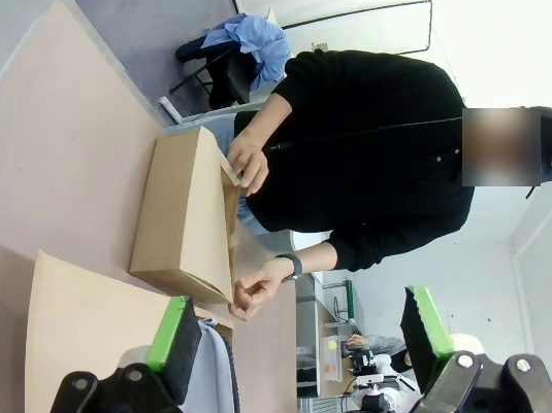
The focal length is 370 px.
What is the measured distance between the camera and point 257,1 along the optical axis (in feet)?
9.822

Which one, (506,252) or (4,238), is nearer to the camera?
(4,238)

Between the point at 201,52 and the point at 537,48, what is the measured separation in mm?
2639

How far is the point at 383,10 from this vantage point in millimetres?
2768

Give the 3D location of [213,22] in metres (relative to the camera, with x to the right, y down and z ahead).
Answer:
(-0.503, -1.430, 2.642)

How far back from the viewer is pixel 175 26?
2095mm

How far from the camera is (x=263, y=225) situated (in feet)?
3.429

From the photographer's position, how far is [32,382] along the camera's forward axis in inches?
9.38

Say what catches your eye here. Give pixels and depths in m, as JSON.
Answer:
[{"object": "pouch", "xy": [214, 381], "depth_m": 0.452}, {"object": "smaller box", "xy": [183, 219], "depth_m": 0.498}]

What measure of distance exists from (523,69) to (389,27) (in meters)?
1.239

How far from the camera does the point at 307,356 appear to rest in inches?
85.77

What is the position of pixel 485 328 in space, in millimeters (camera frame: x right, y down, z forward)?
(1930, 1145, 2970)

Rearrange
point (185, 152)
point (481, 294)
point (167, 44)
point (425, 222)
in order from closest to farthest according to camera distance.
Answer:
point (185, 152) → point (425, 222) → point (167, 44) → point (481, 294)

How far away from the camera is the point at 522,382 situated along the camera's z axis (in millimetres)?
75

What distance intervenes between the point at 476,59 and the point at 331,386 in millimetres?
2765

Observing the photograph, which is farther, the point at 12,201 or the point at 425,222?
the point at 425,222

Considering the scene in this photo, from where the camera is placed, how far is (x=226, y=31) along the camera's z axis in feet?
6.797

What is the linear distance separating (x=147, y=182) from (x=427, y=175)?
591 millimetres
